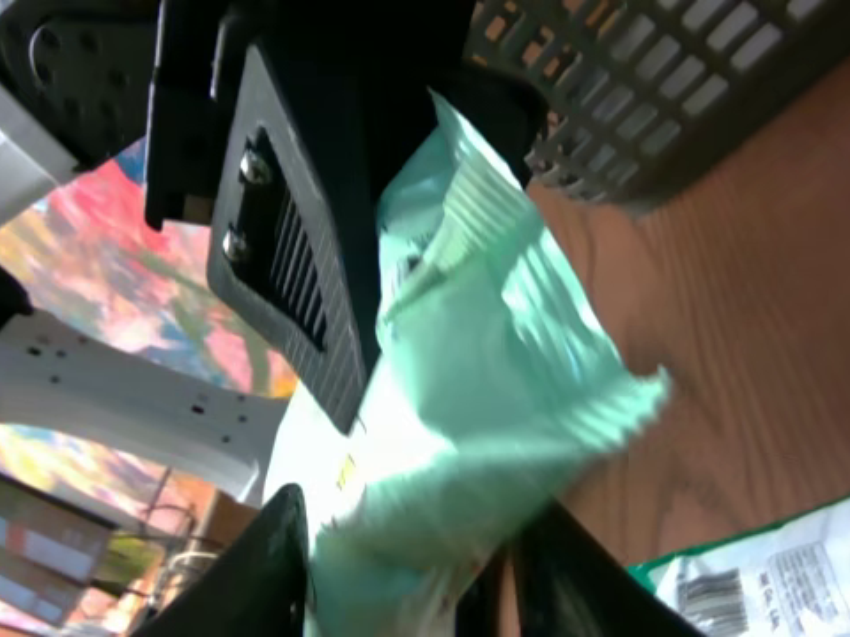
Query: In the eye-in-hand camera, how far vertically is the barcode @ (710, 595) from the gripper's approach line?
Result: Estimate: 0.154 metres down.
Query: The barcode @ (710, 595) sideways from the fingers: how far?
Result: About 0.143 metres to the right.
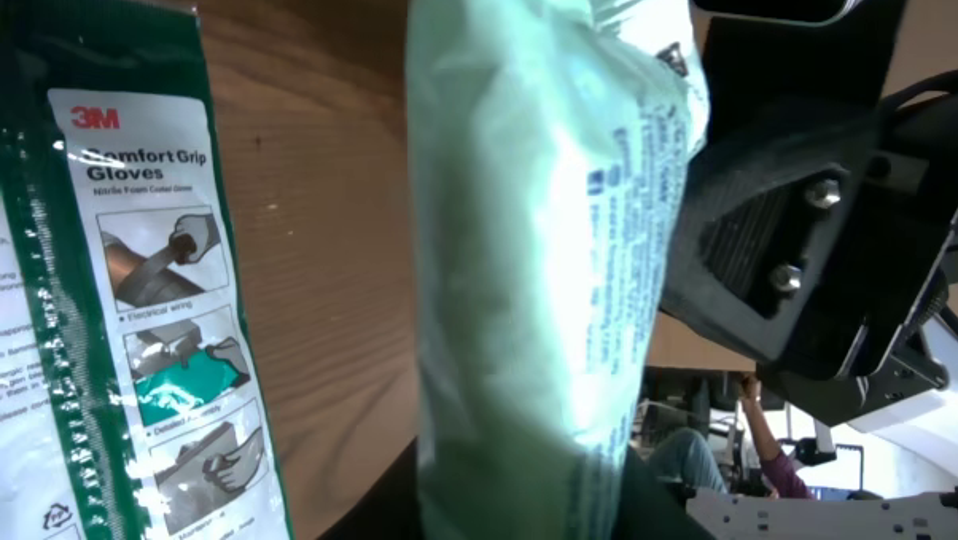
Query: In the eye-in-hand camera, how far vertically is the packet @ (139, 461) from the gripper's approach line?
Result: Estimate: 0.091 metres down.
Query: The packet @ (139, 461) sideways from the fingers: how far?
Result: About 0.148 metres to the left.
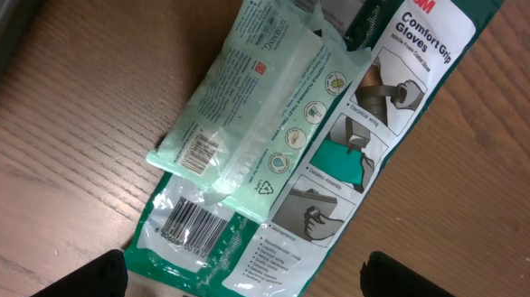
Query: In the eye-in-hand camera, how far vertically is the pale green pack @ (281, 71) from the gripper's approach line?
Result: Estimate: 0.047 metres up.
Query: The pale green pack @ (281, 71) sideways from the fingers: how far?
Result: About 0.021 metres to the right.
